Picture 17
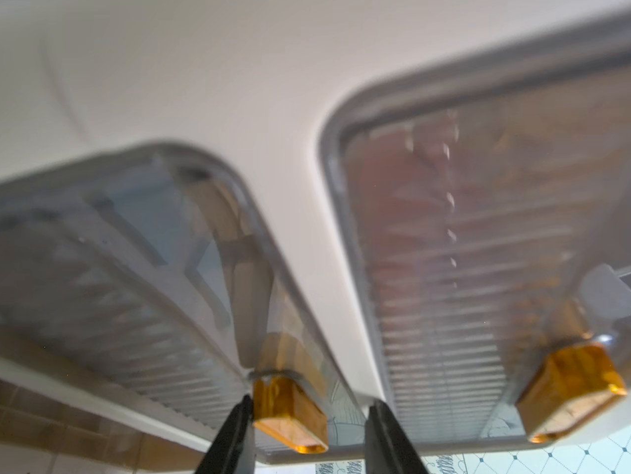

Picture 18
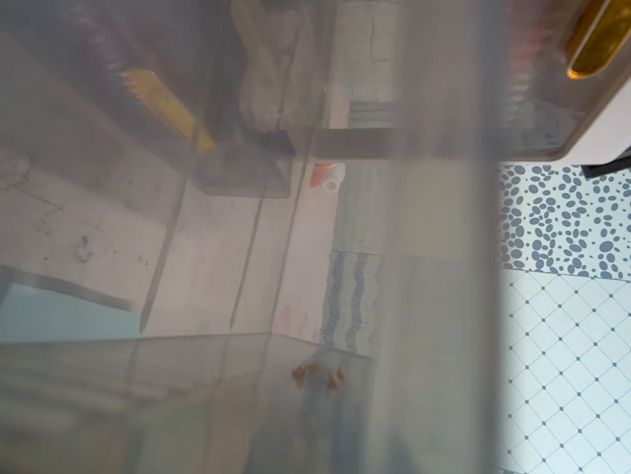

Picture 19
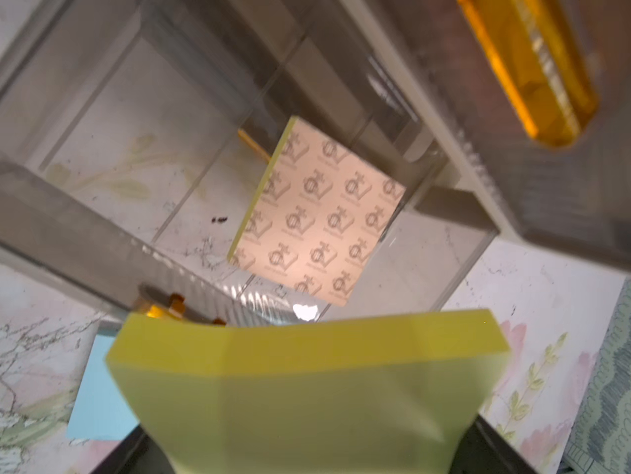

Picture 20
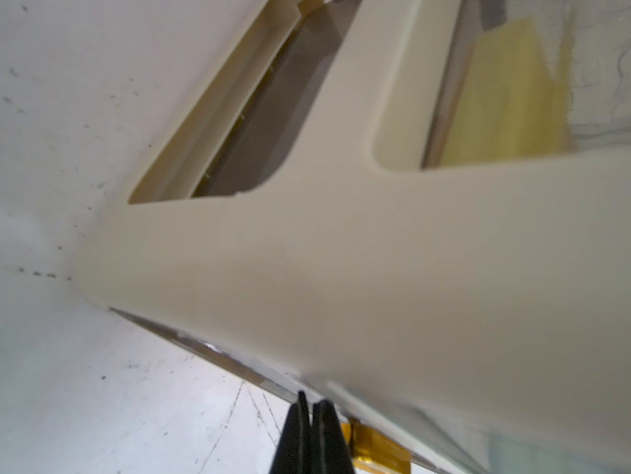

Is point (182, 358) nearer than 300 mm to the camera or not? Yes
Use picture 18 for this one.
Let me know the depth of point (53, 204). 151 mm
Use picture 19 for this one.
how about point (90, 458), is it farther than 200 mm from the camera Yes
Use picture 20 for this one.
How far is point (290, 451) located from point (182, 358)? 68 mm
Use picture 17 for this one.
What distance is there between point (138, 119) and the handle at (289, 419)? 86 mm
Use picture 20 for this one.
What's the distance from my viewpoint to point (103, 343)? 104 mm
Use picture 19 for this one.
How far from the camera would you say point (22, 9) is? 190 mm
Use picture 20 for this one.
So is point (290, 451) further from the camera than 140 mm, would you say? No
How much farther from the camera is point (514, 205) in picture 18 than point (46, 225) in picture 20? 635 mm
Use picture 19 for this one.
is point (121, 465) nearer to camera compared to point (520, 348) Yes
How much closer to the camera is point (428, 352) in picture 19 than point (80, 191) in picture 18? 96 mm
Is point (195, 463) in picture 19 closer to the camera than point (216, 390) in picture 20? Yes
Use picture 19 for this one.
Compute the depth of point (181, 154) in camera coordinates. 241 mm
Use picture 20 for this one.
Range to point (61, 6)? 95 mm
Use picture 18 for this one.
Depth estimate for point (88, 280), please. 171 mm
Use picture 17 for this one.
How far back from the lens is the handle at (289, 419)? 98 mm
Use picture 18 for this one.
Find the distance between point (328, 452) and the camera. 75 mm
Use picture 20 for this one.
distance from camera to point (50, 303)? 93 mm
